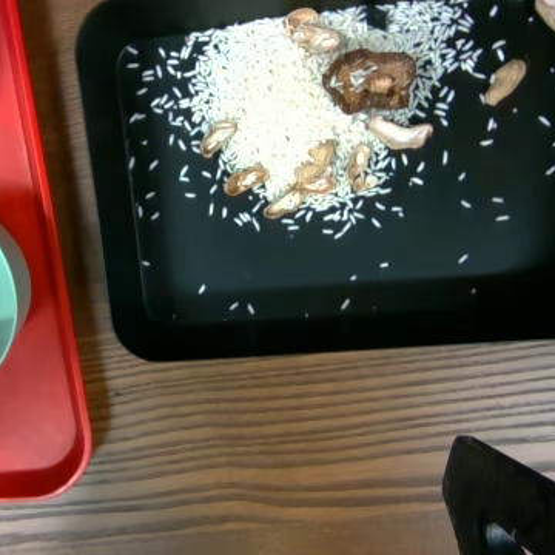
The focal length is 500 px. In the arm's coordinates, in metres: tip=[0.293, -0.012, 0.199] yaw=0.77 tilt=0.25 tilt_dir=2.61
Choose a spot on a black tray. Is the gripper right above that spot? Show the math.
Black tray: at (551, 282)
Spot straight below the gripper: (230, 270)
Offset right in the image ≈ 0.181 m
Offset up in the image ≈ -0.003 m
Image right, in the arm's axes = (cos(yaw), sin(yaw)) = (cos(0.77), sin(0.77)) = (0.718, 0.696)
Image up, in the arm's axes = (-sin(yaw), cos(yaw)) = (-0.696, 0.718)
Move = offset right · image right + offset up · image up = 0.181 · (0.718, 0.696) + (-0.003) · (-0.696, 0.718) = (0.132, 0.124) m
Goal = tip + move = (0.293, -0.012) + (0.132, 0.124) = (0.425, 0.112) m
Distance to move = √(0.132² + 0.124²) = 0.181 m
Lined up (within 0.02 m)? 0.181 ≥ 0.02, so no
